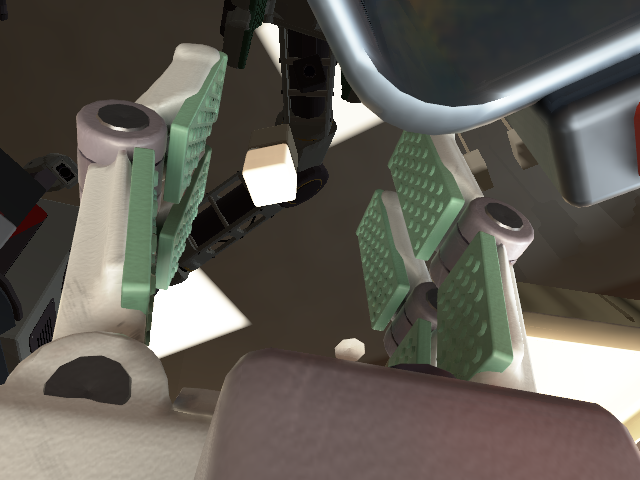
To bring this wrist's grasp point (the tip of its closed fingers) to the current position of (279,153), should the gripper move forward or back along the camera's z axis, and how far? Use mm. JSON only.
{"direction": "forward", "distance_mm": 67}

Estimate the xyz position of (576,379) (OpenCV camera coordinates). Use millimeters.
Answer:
(188, 102, 333)

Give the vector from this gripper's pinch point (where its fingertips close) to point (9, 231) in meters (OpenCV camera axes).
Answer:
(-0.154, 0.013, 0.099)

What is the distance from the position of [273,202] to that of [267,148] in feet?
0.08

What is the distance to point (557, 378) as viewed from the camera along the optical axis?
332mm

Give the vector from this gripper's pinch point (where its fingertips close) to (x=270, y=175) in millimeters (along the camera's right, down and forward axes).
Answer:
(-16, -11, 63)

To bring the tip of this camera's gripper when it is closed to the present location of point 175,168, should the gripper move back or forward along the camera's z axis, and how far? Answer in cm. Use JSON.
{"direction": "back", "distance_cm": 3.8}

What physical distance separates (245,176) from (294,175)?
0.03 m

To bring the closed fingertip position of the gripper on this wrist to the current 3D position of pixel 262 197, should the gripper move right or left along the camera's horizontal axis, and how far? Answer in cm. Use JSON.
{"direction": "left", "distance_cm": 2.0}

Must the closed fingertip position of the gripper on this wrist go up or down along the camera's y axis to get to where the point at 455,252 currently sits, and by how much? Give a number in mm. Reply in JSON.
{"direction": "down", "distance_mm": 20}

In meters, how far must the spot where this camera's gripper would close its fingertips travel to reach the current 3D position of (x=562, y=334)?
0.22

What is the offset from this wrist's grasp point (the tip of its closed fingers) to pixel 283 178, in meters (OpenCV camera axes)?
(-0.010, -0.010, 0.064)

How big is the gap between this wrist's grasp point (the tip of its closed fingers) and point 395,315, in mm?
49

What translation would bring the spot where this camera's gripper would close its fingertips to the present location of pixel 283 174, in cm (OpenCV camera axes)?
(-1.0, -1.2, 6.3)

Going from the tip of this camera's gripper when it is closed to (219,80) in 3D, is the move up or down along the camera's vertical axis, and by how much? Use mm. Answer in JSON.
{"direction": "up", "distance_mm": 26}

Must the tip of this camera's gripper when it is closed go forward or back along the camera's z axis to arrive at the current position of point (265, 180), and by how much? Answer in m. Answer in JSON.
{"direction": "forward", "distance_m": 0.064}

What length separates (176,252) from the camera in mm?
116

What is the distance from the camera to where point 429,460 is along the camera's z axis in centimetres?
2.7

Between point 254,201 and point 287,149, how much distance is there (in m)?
0.03

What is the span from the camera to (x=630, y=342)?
28.3cm
